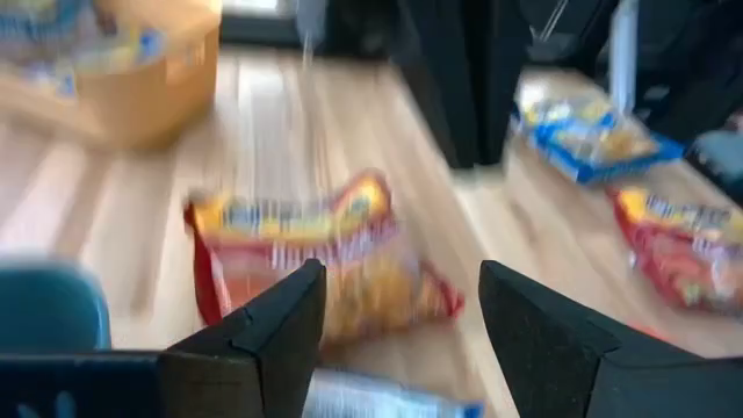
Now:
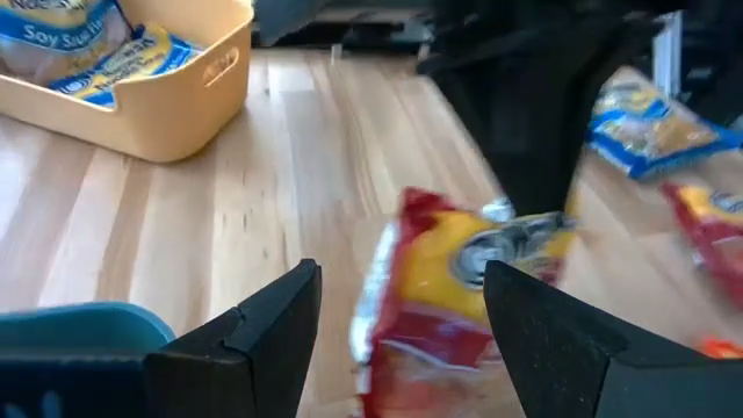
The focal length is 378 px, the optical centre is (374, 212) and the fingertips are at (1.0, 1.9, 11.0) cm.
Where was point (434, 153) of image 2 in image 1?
[394, 153]
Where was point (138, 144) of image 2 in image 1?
[99, 131]
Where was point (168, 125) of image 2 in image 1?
[129, 114]
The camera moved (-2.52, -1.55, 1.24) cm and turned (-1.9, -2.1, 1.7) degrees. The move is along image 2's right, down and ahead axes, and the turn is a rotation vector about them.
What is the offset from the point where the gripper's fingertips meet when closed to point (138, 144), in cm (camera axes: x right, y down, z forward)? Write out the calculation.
In image 1: (99, 131)
Lens distortion: small, but the parallax is too slight for a reliable depth
Estimated depth ≈ 26.3 cm
Right of the camera ≈ -16.6 cm
Down from the camera ≈ -4.8 cm
From the fingertips = (right, down, depth) − fingertips = (-16.6, -4.8, 26.3) − (1.0, 1.9, 11.0) = (-17.6, -6.7, 15.3) cm
Between the fingers? no
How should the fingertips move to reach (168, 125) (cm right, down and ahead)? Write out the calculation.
In image 1: (129, 114)
Lens distortion: small, but the parallax is too slight for a reliable depth
Estimated depth ≈ 25.4 cm
Right of the camera = (x − centre x) × depth ÷ focal length = (168 − 374) × 25.4 ÷ 378 = -13.8 cm
Down from the camera = (y − centre y) × depth ÷ focal length = (125 − 212) × 25.4 ÷ 378 = -5.8 cm
From the fingertips = (right, down, depth) − fingertips = (-13.8, -5.8, 25.4) − (1.0, 1.9, 11.0) = (-14.8, -7.7, 14.4) cm
Between the fingers? no
